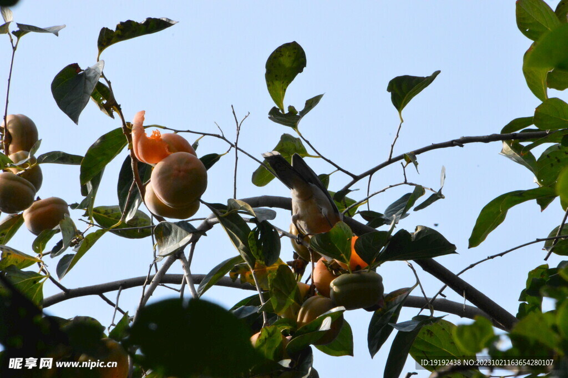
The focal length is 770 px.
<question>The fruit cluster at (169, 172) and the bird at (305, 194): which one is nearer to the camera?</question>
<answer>The fruit cluster</answer>
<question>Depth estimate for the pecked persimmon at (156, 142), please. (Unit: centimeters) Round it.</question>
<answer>75 centimeters</answer>
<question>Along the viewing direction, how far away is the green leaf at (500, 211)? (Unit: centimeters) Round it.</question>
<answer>78 centimeters</answer>
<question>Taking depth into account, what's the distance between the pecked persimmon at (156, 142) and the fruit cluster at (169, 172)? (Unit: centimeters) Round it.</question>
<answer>5 centimeters</answer>
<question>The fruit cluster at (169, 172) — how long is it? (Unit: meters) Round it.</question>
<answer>0.11 meters</answer>
